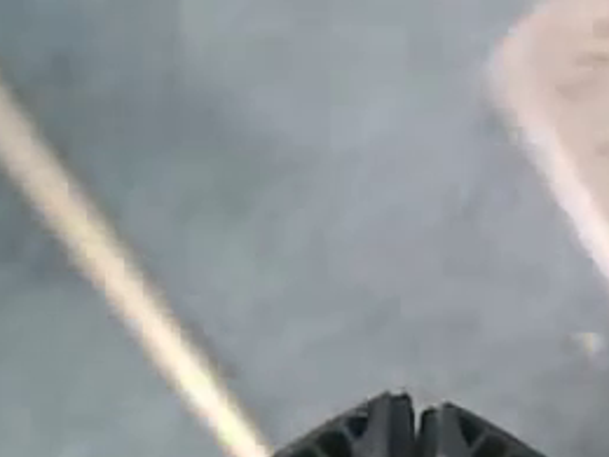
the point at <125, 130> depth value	25.0 centimeters
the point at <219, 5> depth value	25.9 centimeters
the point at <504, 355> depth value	23.7 centimeters
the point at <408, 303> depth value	24.0 centimeters
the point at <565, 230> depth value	24.5 centimeters
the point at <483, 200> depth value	24.7 centimeters
